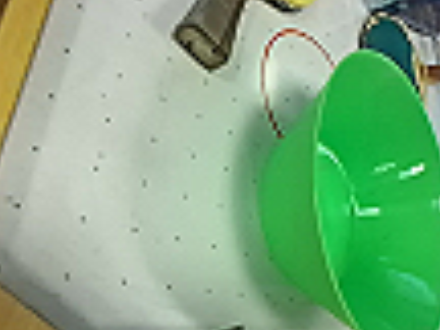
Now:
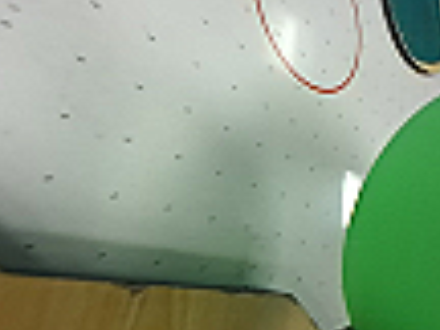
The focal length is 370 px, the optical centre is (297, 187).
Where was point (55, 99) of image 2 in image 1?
[126, 219]
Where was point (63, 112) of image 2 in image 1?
[132, 228]
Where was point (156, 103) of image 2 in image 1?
[196, 208]
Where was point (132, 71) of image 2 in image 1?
[178, 185]
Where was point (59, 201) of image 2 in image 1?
[131, 299]
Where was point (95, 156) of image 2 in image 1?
[155, 259]
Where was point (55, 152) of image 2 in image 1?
[127, 261]
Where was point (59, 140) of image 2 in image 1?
[129, 251]
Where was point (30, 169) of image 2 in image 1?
[111, 277]
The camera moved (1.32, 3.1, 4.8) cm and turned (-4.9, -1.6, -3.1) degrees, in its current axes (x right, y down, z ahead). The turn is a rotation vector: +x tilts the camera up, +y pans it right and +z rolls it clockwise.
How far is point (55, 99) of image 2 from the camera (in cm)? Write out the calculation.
Match in image 1: (126, 219)
Lens distortion: small
With the camera's turn undone = (126, 219) rotated by (4.9, 1.6, 3.1) degrees = (138, 178)
Parallax in x = 138 - 55 = 83 px
Pixels from centre = 138 - 297 = -159 px
Depth = (focal length * move right - pixels from centre * move ahead) / parallax = (370 * 1.32 - (-159) * 4.8) / 83 = (488.4 - (-763.2)) / 83 = 1251.6 / 83 = 15.1 cm
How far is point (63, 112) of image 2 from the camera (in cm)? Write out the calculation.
Match in image 1: (132, 228)
Lens distortion: small
With the camera's turn undone = (132, 228) rotated by (4.9, 1.6, 3.1) degrees = (144, 187)
Parallax in x = 144 - 63 = 81 px
Pixels from centre = 144 - 297 = -153 px
Depth = (focal length * move right - pixels from centre * move ahead) / parallax = (370 * 1.32 - (-153) * 4.8) / 81 = (488.4 - (-734.4)) / 81 = 1222.8 / 81 = 15.1 cm
